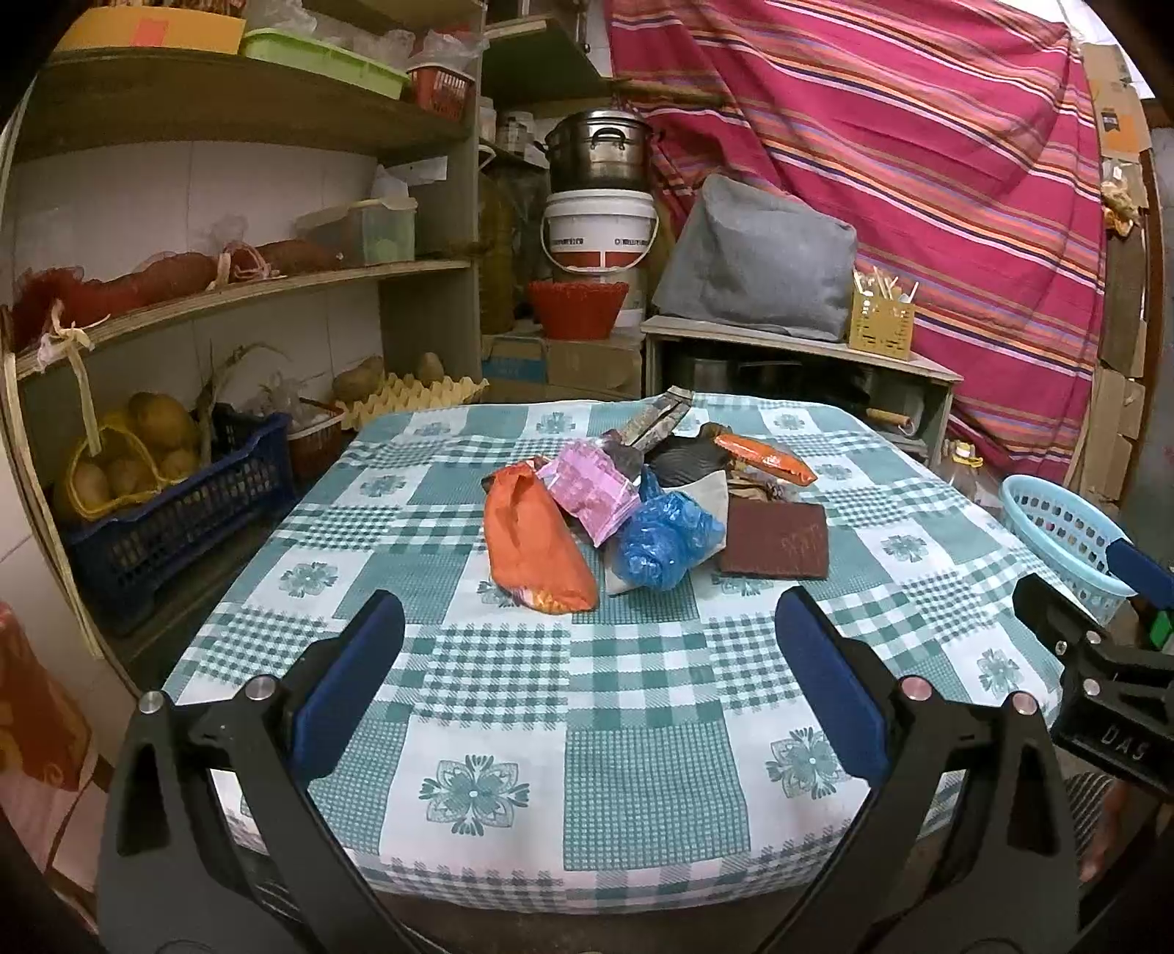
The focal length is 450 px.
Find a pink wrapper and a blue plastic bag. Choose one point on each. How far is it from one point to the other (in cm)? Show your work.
Pink wrapper: pixel (580, 478), depth ≈ 33.3 cm
Blue plastic bag: pixel (670, 534), depth ≈ 26.2 cm
Difference across the image ≈ 6.2 cm
Depth difference = 33.3 − 26.2 = 7.1 cm
Distance = √(difference across the image² + depth difference²) = √(6.2² + 7.1²) = 9.4 cm
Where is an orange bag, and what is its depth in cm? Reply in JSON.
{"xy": [536, 561], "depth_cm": 30.2}
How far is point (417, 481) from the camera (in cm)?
43.3
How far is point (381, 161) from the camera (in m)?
0.772
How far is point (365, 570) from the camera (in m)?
0.302
